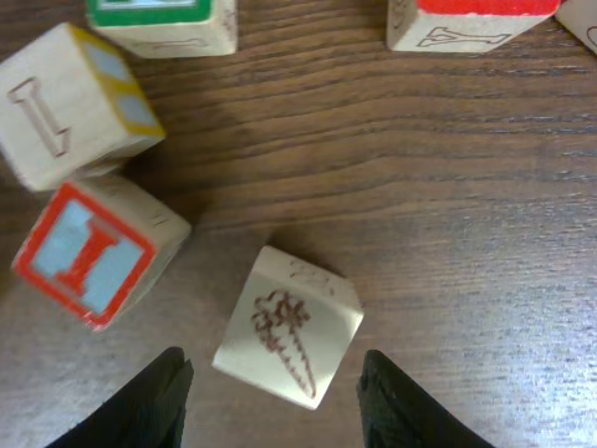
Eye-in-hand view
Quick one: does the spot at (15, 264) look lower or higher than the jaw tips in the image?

higher

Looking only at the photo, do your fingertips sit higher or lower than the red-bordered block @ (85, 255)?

lower

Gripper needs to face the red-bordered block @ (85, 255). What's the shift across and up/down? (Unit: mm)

left: 47 / up: 21

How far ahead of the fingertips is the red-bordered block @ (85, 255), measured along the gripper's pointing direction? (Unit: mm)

17

